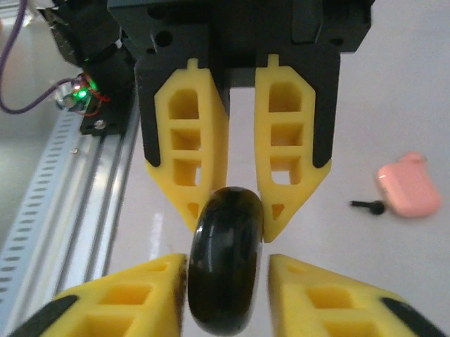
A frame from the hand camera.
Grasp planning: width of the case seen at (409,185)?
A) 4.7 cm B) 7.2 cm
A) 4.7 cm
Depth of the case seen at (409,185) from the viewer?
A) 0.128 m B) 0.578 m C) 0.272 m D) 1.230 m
C) 0.272 m
